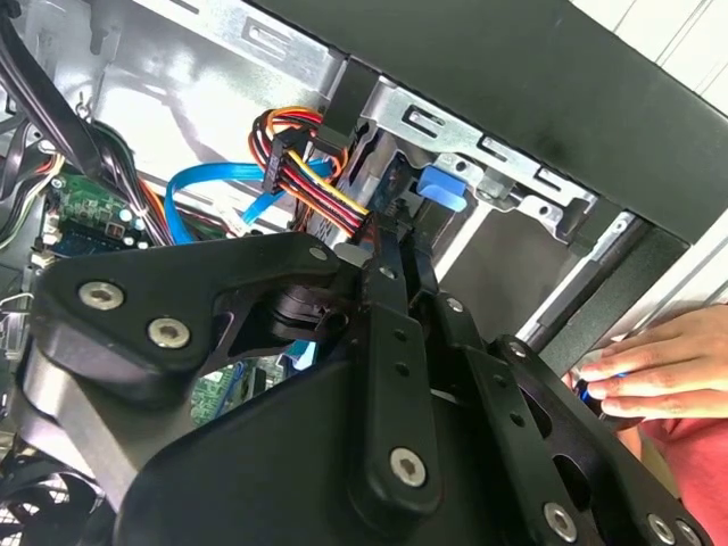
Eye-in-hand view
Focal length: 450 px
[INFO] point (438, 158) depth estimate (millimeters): 144
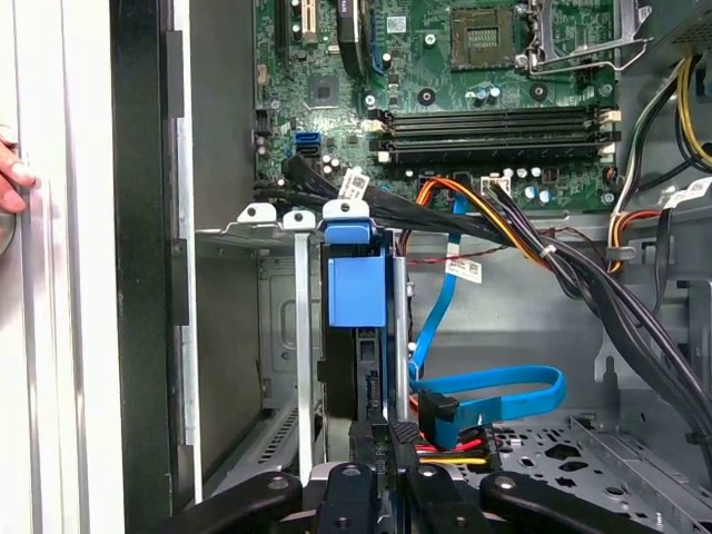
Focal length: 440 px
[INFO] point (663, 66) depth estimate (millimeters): 290
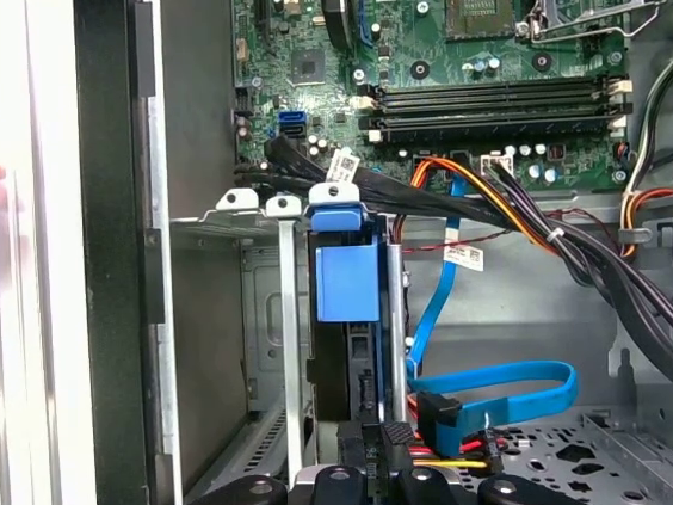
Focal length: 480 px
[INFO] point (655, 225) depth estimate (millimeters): 251
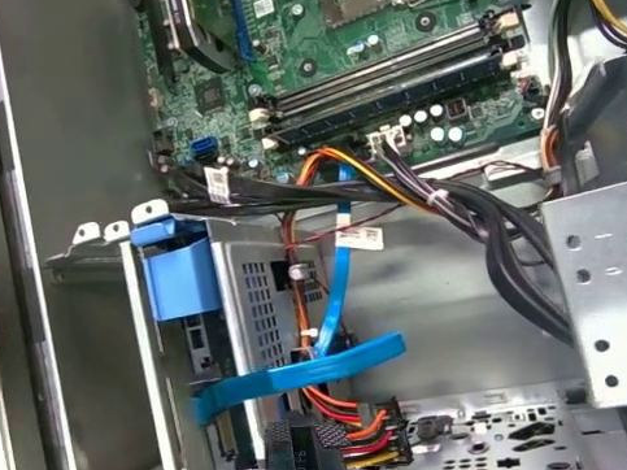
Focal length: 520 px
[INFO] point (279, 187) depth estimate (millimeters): 268
